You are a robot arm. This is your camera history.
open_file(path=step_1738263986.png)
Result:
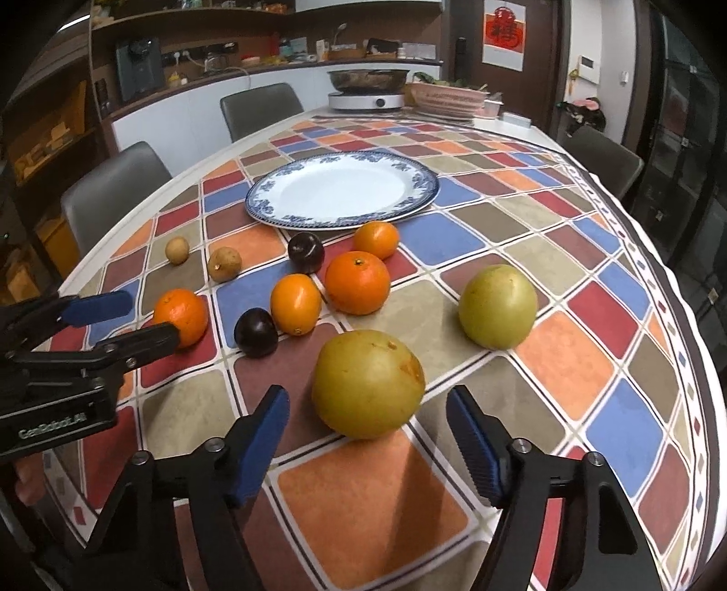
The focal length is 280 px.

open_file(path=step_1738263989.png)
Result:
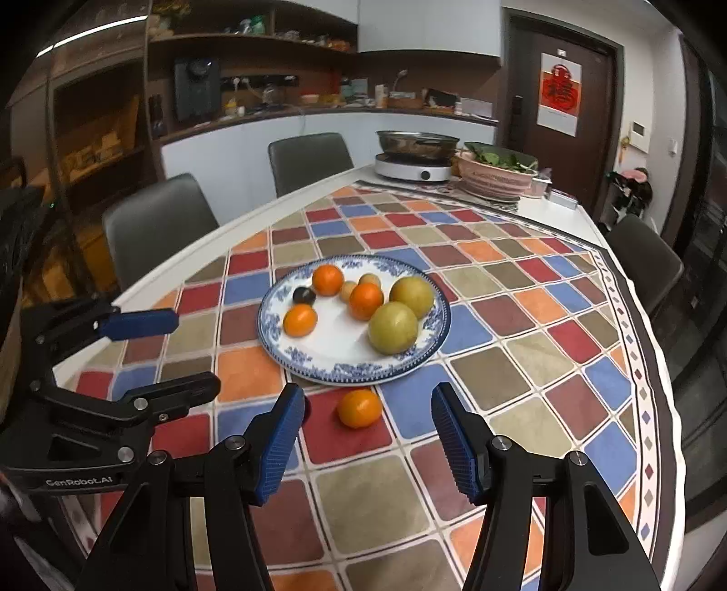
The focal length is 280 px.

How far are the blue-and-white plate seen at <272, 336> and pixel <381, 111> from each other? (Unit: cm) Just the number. 200.8
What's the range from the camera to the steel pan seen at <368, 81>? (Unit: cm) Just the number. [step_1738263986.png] 60.4
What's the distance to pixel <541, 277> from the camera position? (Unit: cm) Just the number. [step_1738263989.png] 39.5
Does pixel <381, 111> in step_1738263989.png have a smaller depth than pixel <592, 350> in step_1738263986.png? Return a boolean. false
